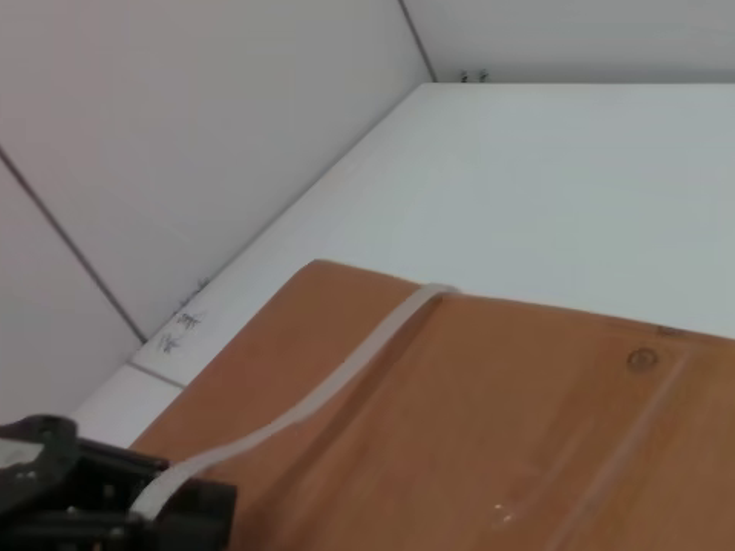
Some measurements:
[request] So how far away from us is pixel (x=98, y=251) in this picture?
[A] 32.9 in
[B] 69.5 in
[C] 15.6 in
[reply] A
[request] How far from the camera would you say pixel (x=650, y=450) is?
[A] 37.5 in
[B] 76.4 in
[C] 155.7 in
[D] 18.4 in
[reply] D
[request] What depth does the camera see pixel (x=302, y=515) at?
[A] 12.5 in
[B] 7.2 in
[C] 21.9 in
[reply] C
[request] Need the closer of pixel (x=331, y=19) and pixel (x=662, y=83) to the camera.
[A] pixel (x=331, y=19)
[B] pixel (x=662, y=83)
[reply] B
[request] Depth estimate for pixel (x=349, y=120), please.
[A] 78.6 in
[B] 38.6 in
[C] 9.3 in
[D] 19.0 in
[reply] B
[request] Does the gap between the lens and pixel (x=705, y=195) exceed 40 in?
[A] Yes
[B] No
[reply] B
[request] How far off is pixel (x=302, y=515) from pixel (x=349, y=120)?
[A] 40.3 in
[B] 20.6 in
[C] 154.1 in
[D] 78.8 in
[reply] B
